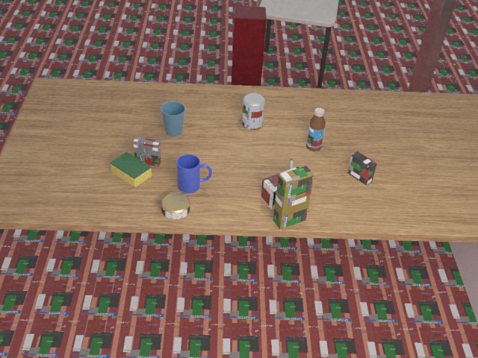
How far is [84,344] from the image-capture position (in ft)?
7.403

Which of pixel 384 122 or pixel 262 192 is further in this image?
pixel 384 122

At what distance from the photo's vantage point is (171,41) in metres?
3.972

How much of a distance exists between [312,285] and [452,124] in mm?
870

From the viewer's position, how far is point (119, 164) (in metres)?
1.851

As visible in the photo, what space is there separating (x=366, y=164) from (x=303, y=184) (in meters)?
0.301

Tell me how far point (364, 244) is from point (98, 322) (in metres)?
1.208

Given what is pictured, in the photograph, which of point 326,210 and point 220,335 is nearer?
point 326,210

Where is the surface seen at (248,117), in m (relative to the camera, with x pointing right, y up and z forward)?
(0.032, 0.211, 2.042)

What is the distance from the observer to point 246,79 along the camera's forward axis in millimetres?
3288

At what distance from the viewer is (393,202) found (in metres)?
1.841

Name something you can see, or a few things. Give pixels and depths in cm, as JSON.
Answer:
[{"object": "bottle", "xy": [316, 130], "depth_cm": 195.1}]

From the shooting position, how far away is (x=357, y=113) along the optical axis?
2.183 metres

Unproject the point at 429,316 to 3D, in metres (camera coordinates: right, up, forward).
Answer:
(0.771, -0.559, 2.426)

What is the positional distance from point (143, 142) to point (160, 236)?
2.960ft

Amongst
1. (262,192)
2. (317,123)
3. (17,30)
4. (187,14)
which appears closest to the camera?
(262,192)

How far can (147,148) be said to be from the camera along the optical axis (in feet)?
6.127

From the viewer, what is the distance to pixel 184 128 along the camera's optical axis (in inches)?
81.40
